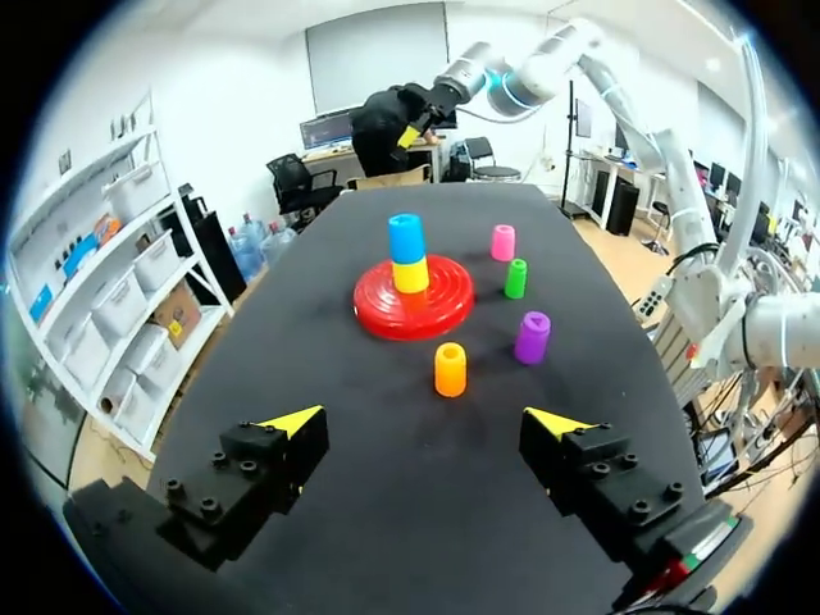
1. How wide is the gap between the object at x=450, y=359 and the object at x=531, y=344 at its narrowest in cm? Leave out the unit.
6.8
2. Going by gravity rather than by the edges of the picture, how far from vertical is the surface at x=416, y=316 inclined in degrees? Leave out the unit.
85
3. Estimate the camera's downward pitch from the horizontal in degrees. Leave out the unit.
40
